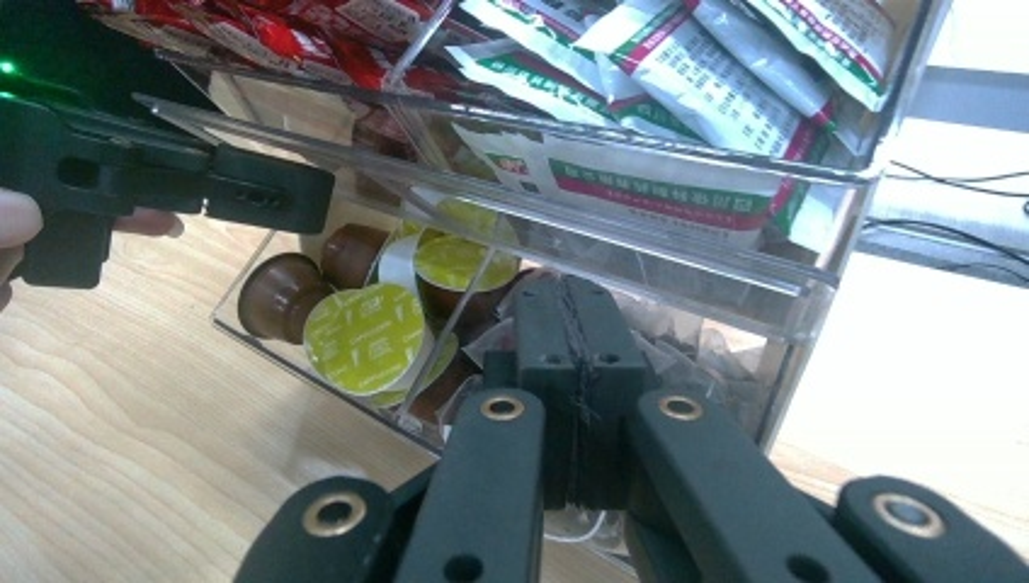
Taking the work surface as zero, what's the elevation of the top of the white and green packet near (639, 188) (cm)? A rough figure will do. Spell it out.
Nineteen centimetres.
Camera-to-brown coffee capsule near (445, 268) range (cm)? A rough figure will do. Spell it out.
Twenty-six centimetres.
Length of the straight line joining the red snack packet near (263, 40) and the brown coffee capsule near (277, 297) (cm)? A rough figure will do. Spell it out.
Fifteen centimetres.
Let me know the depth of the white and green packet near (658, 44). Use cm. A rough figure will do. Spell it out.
Fourteen centimetres.
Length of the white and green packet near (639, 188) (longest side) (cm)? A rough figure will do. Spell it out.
Seven centimetres.
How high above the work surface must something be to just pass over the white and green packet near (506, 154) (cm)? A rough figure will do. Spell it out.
Nineteen centimetres.
